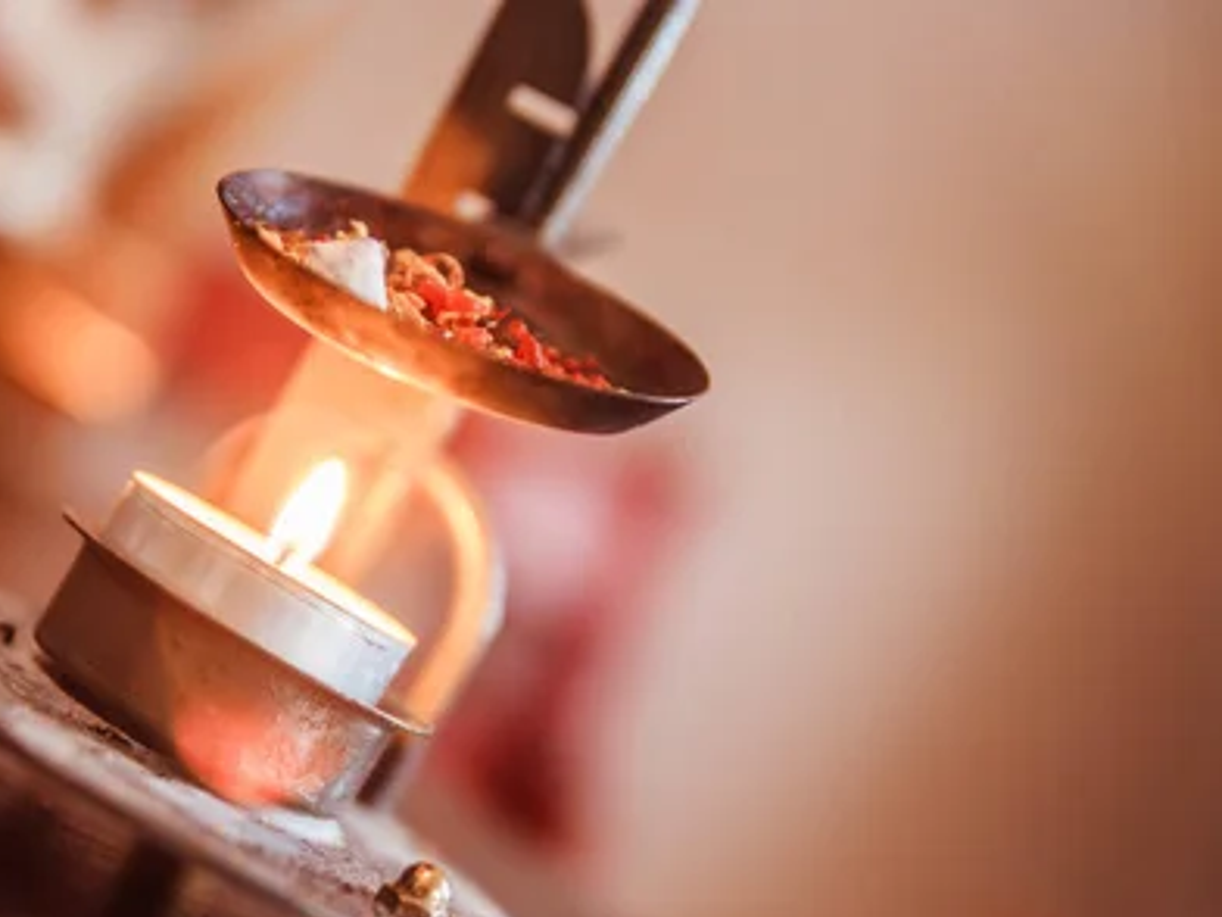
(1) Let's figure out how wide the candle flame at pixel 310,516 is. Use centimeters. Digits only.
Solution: 0.7
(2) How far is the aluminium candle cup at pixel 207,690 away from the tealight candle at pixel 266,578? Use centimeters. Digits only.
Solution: 1.5
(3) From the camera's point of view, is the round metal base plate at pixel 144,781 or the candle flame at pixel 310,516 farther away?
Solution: candle flame
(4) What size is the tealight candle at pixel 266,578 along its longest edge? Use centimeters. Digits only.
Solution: 3.8
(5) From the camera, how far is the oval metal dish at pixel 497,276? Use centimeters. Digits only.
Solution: 41.2
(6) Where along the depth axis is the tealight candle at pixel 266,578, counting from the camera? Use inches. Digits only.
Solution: 14.4
